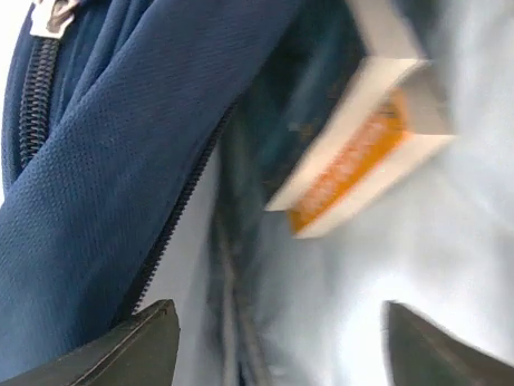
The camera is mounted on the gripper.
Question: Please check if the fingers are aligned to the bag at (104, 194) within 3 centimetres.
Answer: No

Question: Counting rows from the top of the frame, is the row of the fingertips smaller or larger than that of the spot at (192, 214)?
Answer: Larger

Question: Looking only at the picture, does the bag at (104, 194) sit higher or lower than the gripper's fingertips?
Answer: Higher

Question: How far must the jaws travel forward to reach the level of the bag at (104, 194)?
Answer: 0.7 centimetres

